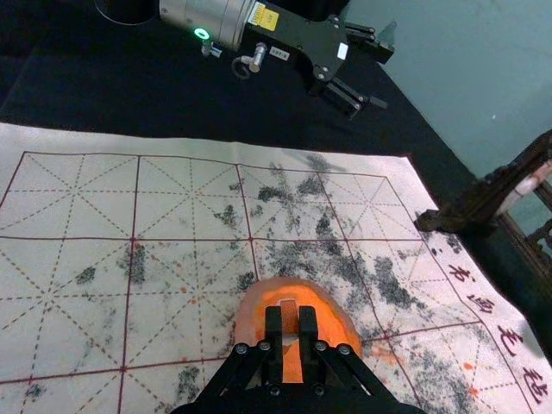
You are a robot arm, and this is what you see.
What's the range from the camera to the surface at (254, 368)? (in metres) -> Around 0.124 m.
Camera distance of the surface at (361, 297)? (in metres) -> 0.295 m from the camera.
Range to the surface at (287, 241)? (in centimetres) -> Around 31.8 cm.
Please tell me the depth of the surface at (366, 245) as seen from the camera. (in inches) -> Close to 13.4 in.
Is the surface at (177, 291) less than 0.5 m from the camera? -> yes
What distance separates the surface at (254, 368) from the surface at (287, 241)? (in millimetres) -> Roughly 197 mm.
